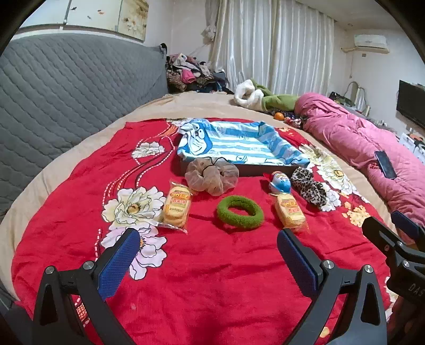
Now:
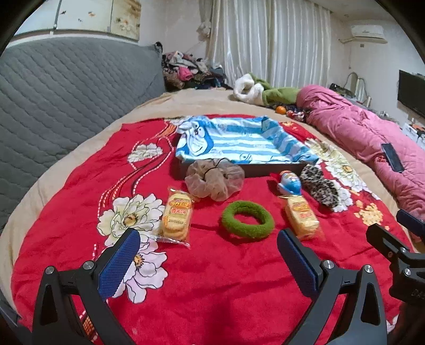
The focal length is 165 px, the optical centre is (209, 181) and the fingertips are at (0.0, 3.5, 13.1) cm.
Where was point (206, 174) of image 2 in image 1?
[204, 171]
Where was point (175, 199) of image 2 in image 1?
[176, 191]
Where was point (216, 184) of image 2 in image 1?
[213, 180]
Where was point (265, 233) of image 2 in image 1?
[255, 224]
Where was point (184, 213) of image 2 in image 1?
[183, 203]
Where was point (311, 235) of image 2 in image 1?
[298, 229]
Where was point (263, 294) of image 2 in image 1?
[253, 276]
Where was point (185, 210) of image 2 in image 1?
[184, 200]
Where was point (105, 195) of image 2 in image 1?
[110, 186]
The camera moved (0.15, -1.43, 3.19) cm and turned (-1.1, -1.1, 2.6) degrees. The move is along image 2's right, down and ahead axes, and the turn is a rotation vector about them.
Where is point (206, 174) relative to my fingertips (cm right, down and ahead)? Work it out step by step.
Match in image 1: (204, 171)
Lens distortion: small
With the camera's turn undone = (204, 171) rotated by (1.1, 1.1, -2.6) degrees = (207, 168)
Parallax in y = 168 − 174 = -6 px, too small to triangulate
Estimated depth ≈ 28.2 cm
Right of the camera = (x − centre x) × depth ÷ focal length = (206 − 209) × 28.2 ÷ 165 = -0.5 cm
Down from the camera = (y − centre y) × depth ÷ focal length = (174 − 181) × 28.2 ÷ 165 = -1.2 cm
Offset = (right, down, depth) − fingertips = (-0.5, -1.2, 28.2) − (0.0, 3.5, 13.1) = (-0.5, -4.7, 15.1) cm
Between the fingers? no
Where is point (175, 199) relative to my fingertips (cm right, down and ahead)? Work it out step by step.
Match in image 1: (176, 191)
Lens distortion: small
With the camera's turn undone = (176, 191) rotated by (1.1, 1.1, -2.6) degrees = (180, 189)
Parallax in y = 189 − 199 = -10 px
Pixels from centre = 189 − 181 = 8 px
Depth = (focal length × move down − pixels from centre × move ahead) ÷ parallax = (165 × (-1.43) − 8 × 3.19) ÷ (-10) = (-235.95 − 25.52) ÷ (-10) = -261.47 ÷ (-10) = 26.1 cm
Right of the camera ≈ -5.5 cm
Down from the camera ≈ 3.0 cm
Offset = (right, down, depth) − fingertips = (-5.5, 3.0, 26.1) − (0.0, 3.5, 13.1) = (-5.5, -0.5, 13.0) cm
Between the fingers? no
